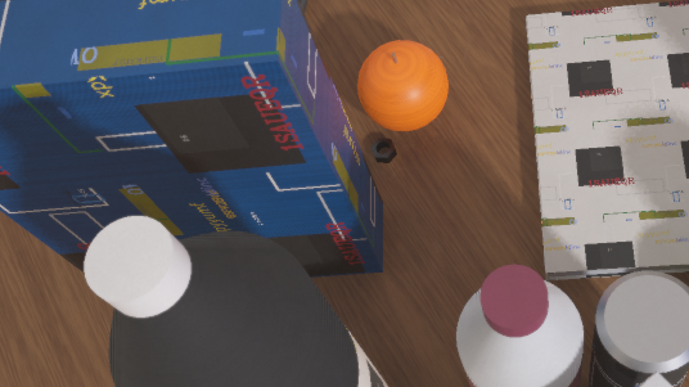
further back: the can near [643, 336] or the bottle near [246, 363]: the can
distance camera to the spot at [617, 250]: 566 mm
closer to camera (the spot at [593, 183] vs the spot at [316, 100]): the spot at [316, 100]
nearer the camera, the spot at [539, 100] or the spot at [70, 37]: the spot at [70, 37]
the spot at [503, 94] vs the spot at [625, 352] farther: the spot at [503, 94]
